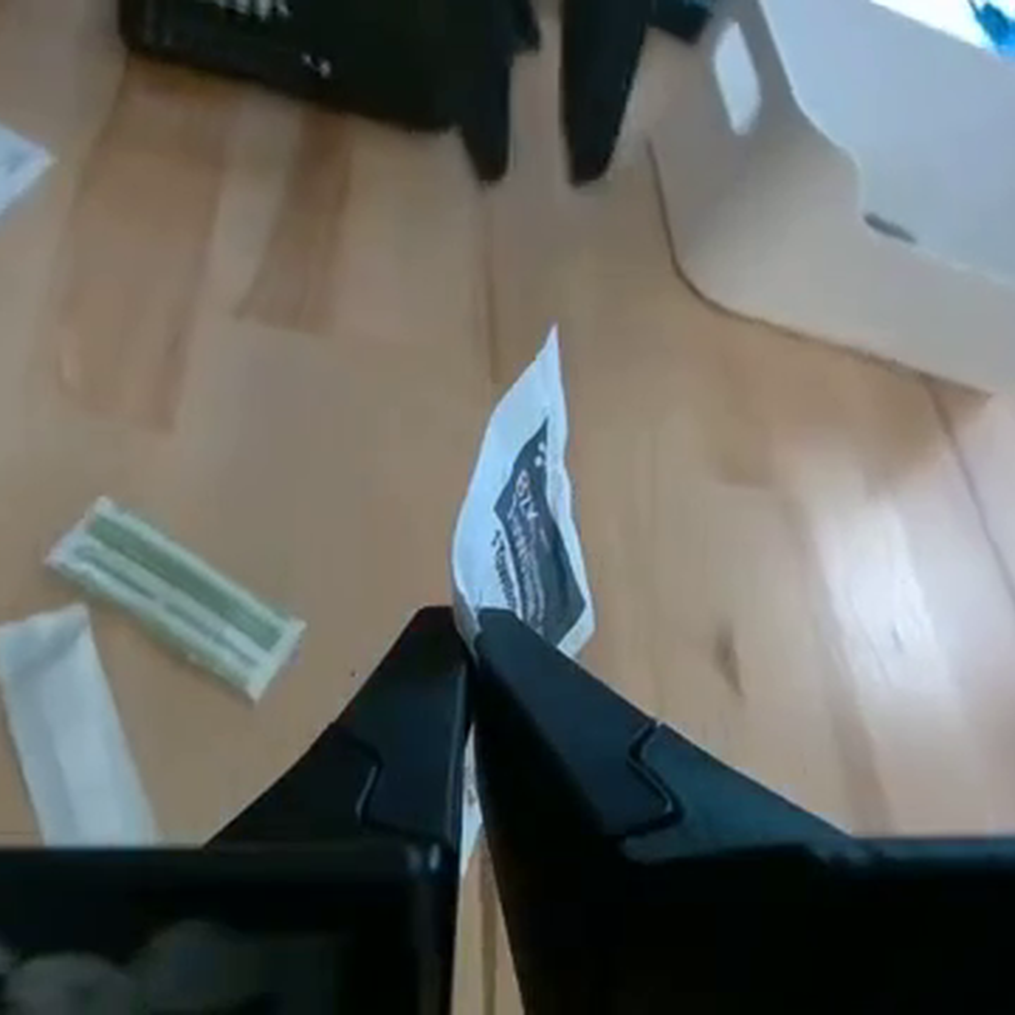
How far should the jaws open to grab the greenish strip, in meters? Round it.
0.02 meters
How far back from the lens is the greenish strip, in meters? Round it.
Maybe 0.22 meters.
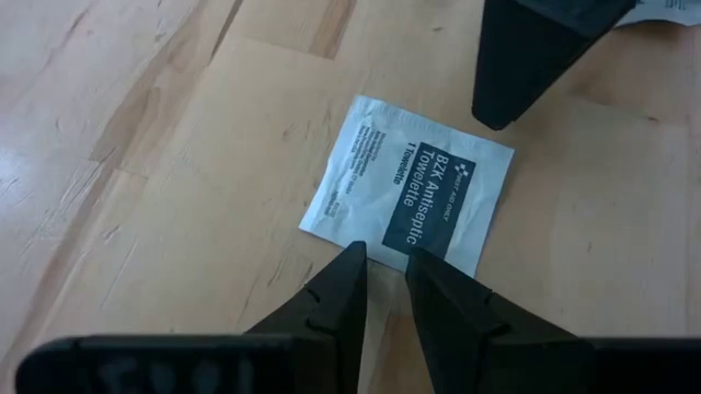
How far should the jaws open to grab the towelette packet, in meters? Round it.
0.05 meters
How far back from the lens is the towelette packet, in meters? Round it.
Maybe 0.11 meters.
